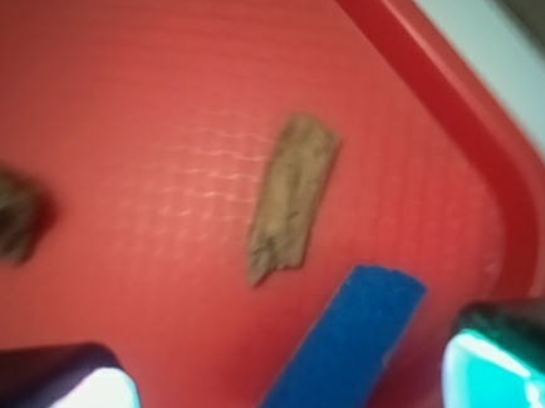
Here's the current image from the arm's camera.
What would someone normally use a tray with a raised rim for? It is normally used to hold or carry several items together without them sliding off.
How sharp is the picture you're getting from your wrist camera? Soft and a bit blurry
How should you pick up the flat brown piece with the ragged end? Grip it gently across its narrow sides, as it looks like it could crumble or break.
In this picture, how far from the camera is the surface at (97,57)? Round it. 7 in
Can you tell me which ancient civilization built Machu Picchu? Machu Picchu was built by the Inca in the 15th century.
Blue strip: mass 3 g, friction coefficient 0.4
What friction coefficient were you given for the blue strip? 0.4
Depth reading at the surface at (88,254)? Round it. 6 in
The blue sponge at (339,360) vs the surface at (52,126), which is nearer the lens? The blue sponge at (339,360)
